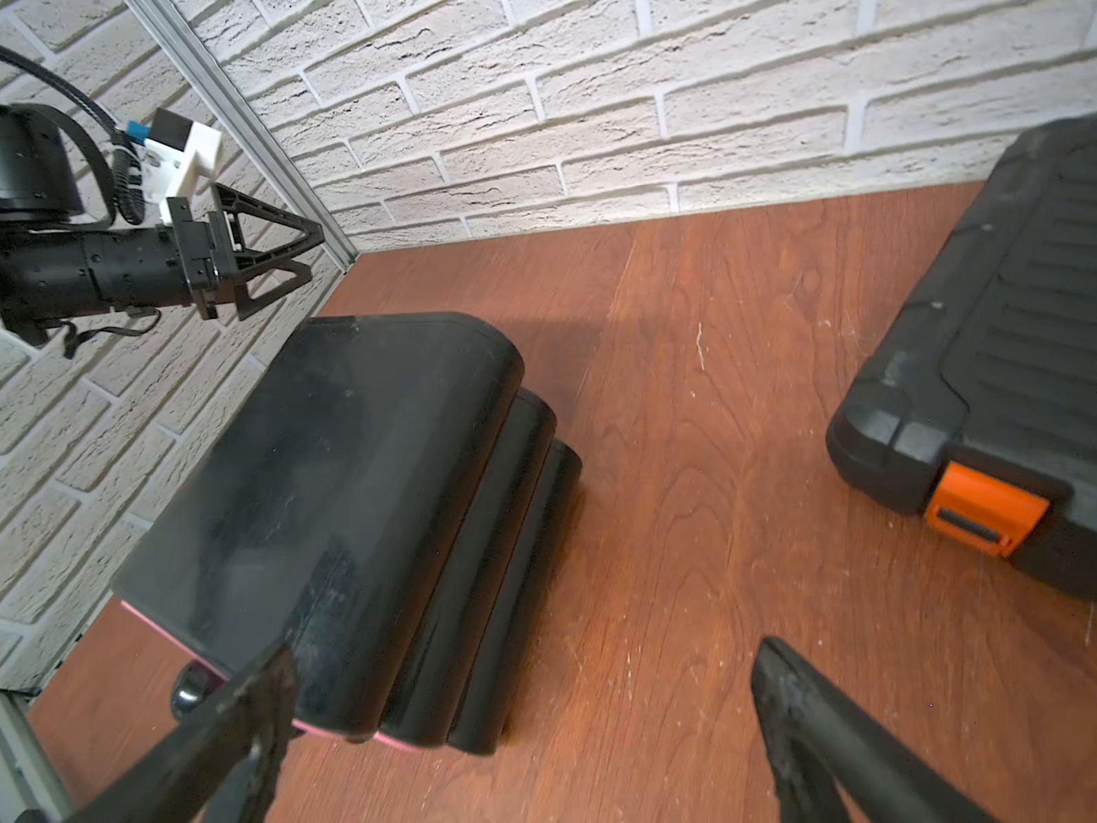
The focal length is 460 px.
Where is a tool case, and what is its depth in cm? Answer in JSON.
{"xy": [1022, 415], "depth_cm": 21.9}
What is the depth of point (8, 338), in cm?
52.0
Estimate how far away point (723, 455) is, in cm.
34.7
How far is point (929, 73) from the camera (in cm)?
36.9
